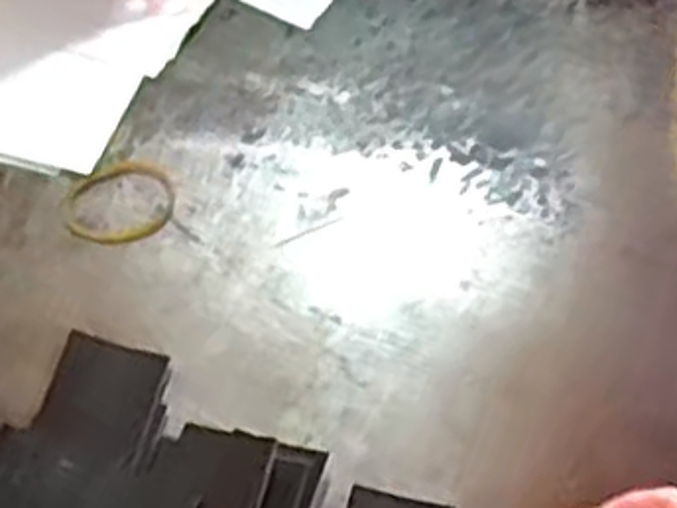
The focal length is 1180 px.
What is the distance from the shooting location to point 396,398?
0.507 meters

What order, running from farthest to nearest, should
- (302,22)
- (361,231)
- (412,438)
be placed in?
(302,22) → (361,231) → (412,438)

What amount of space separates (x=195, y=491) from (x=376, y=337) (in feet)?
0.331

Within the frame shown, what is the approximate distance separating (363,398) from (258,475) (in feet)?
0.179

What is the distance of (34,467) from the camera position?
1.633 feet

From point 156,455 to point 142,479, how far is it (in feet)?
0.036

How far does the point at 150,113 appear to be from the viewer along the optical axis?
58.3 centimetres

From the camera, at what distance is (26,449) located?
501 millimetres

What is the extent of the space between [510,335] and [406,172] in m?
0.096

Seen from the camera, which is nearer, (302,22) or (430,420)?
(430,420)

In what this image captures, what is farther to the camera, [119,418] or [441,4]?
[441,4]

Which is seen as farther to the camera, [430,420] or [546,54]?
[546,54]

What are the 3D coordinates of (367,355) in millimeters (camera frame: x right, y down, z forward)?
(12, 44, 518)

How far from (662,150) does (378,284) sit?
0.508 ft

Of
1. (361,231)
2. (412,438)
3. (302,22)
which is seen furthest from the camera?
(302,22)

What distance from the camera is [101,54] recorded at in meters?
0.599

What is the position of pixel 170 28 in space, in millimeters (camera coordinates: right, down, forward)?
(-85, -114, 599)

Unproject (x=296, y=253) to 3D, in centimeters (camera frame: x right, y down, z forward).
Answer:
(-1.9, 0.0, 54.6)

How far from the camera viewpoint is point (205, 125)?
0.579 metres

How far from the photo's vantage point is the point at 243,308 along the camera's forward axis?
534 millimetres

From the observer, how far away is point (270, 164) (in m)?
0.567

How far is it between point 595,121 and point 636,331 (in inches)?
4.38

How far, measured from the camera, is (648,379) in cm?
51.7
